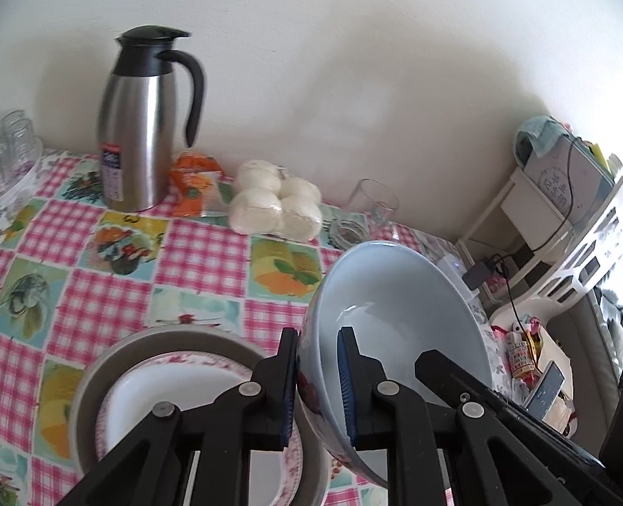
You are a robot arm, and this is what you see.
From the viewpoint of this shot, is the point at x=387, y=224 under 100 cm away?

Yes

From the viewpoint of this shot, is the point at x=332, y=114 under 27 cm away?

No

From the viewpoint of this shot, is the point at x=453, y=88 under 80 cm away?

Yes

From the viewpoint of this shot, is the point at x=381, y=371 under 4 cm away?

No

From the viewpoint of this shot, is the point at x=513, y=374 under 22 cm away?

No

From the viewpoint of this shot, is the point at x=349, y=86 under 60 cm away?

Yes

